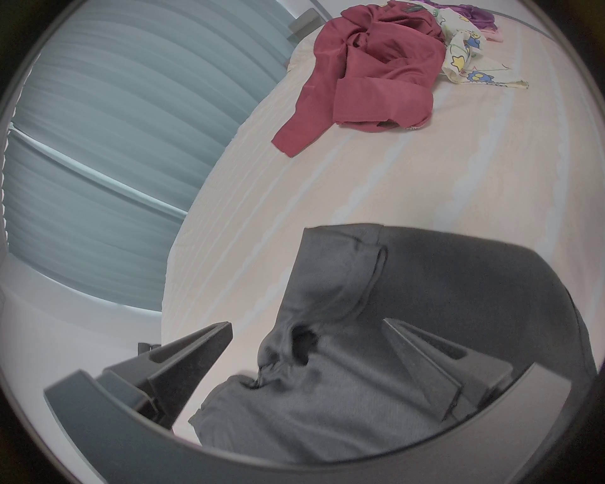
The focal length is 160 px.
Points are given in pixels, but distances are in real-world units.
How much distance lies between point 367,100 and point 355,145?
0.176ft

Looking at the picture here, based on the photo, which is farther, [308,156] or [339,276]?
[308,156]

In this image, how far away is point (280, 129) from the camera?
0.21 meters

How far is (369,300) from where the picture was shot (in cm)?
10.7

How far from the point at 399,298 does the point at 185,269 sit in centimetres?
65.2

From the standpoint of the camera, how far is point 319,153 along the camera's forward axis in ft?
0.70

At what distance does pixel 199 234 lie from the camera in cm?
51.0

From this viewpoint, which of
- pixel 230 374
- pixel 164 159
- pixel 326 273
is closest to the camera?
pixel 326 273

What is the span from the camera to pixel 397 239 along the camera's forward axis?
0.350 ft

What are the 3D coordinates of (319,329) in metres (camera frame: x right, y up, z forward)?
(0.015, -0.071, 0.123)

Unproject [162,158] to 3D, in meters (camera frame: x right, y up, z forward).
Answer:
(-1.014, 0.609, 0.877)

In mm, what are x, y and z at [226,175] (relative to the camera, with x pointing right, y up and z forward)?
(-272, 241, 530)

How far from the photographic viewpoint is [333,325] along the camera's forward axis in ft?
0.39

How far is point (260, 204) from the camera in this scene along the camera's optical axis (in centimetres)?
27.2

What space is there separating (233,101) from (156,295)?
7.225ft

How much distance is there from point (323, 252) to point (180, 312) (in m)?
0.56

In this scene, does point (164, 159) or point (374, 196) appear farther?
point (164, 159)

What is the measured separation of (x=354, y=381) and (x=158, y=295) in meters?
2.39

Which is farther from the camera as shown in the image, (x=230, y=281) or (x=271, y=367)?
(x=230, y=281)

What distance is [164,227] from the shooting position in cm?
118.0

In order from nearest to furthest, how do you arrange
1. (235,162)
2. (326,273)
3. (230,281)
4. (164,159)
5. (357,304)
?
(357,304), (326,273), (230,281), (235,162), (164,159)

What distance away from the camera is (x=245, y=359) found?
177 mm

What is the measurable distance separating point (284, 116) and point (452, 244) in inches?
18.36
